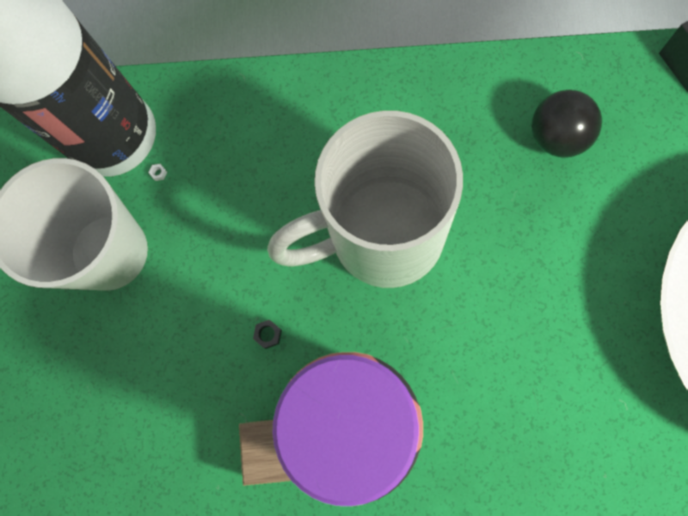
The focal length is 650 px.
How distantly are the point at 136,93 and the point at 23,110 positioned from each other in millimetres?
93

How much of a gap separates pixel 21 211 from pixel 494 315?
0.973 ft

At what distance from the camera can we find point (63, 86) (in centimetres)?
34.5

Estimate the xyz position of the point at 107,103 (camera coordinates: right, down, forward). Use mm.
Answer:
(-140, -91, 386)

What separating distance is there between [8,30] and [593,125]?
32.5 centimetres

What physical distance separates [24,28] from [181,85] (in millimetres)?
158

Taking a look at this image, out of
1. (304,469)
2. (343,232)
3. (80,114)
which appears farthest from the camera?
(80,114)

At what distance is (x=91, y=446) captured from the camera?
414mm

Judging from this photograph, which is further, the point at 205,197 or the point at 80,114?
the point at 205,197

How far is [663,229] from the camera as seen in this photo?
419 mm

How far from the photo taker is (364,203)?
0.432m

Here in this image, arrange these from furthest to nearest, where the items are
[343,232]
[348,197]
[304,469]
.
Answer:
[348,197] → [343,232] → [304,469]

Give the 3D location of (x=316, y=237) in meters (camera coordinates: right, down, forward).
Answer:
(-0.018, -0.013, 0.434)

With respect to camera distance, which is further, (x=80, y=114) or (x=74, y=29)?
(x=80, y=114)

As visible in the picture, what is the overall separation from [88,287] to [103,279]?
0.041 ft

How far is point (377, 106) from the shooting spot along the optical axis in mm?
451

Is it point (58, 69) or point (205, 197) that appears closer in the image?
point (58, 69)

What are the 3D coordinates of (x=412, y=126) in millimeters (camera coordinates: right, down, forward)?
(36, -69, 341)

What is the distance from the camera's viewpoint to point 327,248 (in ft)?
1.315

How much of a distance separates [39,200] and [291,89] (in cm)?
18.2

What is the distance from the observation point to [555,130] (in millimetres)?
401

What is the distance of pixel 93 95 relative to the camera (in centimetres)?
37.0

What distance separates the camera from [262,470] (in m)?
0.371
